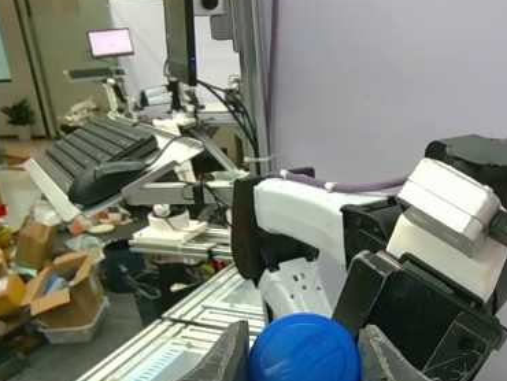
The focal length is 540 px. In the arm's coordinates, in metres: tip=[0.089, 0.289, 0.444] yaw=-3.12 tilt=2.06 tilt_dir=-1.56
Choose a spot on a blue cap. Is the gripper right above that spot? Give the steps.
Blue cap: at (304, 362)
Going straight down, the gripper lands at: (305, 335)
Gap right in the picture ≈ 0.000 m
Gap up in the picture ≈ -0.009 m
Picture right, in the arm's axes = (cos(yaw), sin(yaw)) = (cos(-3.12), sin(-3.12)) = (-1.000, -0.022)
Picture up, in the arm's axes = (-sin(yaw), cos(yaw)) = (0.022, -1.000)
Move = gap right * picture right + gap up * picture up = 0.000 * (-1.000, -0.022) + (-0.009) * (0.022, -1.000) = (0.000, 0.009) m
Target = tip + move = (0.089, 0.289) + (0.000, 0.009) = (0.089, 0.298) m
Distance to move = sqrt(0.000^2 + 0.009^2) = 0.009 m
Lined up (within 0.02 m)? 0.009 < 0.02, so yes
